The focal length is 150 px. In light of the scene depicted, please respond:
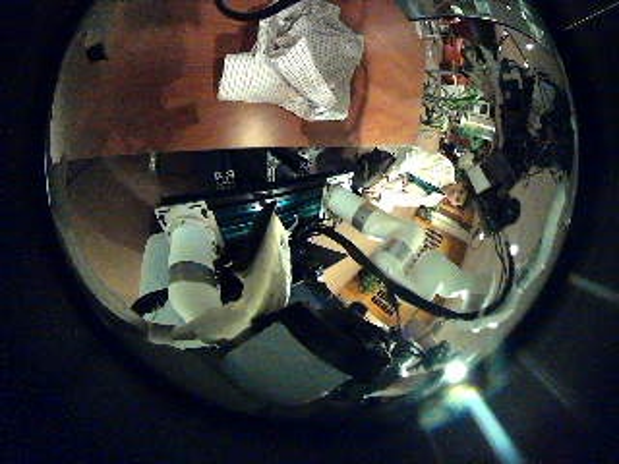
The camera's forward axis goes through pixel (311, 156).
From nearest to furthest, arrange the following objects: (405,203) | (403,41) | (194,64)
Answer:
(194,64) → (403,41) → (405,203)

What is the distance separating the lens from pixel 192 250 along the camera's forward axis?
19.1cm

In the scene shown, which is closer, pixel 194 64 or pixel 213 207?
pixel 194 64

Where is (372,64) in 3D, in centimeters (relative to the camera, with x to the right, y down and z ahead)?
(17.8, -27.0, 36.6)

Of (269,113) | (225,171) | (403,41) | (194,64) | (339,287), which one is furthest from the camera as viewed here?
(339,287)

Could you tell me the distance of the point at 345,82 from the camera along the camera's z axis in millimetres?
284

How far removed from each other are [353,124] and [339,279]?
12.935ft

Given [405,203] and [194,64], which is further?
[405,203]

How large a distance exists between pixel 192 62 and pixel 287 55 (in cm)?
15.8

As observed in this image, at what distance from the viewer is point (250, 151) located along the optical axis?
66.5cm

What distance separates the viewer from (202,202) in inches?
10.40

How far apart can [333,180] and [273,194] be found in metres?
0.201

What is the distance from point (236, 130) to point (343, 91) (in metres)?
0.220

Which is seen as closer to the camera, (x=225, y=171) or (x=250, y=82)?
(x=250, y=82)

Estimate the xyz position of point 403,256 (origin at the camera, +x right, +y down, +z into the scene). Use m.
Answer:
(0.199, 0.216, 0.243)

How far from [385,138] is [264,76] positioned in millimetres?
479

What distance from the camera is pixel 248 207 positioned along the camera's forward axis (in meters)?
0.341

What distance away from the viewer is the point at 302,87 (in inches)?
7.87

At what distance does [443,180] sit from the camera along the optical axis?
32.41 inches

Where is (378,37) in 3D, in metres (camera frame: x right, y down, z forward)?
(0.207, -0.370, 0.347)

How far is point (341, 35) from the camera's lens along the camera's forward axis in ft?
0.695

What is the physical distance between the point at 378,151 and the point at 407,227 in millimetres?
749

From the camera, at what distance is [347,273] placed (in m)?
2.953
